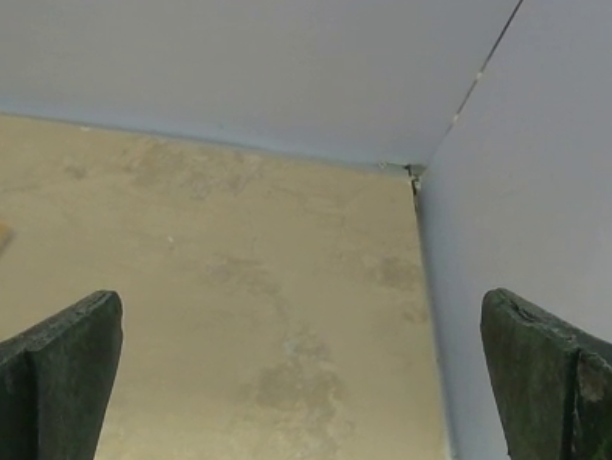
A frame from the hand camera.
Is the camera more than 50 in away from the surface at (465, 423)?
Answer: no
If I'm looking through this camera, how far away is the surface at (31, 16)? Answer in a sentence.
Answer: The depth of the surface at (31, 16) is 24.8 in.
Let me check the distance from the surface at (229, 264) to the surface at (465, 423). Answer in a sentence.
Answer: The direct distance between the surface at (229, 264) and the surface at (465, 423) works out to 11.3 in.
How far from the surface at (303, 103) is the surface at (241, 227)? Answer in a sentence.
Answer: Measured point to point, the surface at (241, 227) and the surface at (303, 103) are 6.8 in apart.
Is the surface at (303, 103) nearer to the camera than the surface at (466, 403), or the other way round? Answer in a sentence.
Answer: Between the surface at (466, 403) and the surface at (303, 103), the one more in the foreground is the surface at (466, 403).
